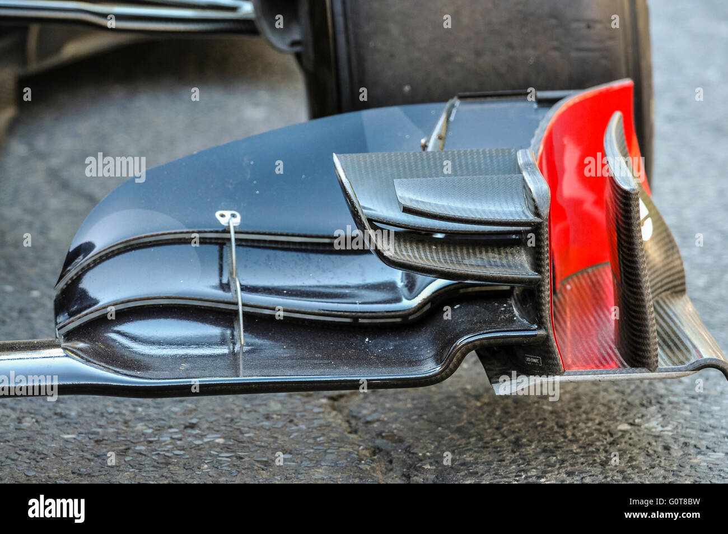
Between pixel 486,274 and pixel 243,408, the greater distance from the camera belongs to pixel 243,408.
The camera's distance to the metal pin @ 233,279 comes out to 104.2 centimetres.
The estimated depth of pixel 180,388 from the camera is 94.0 centimetres.
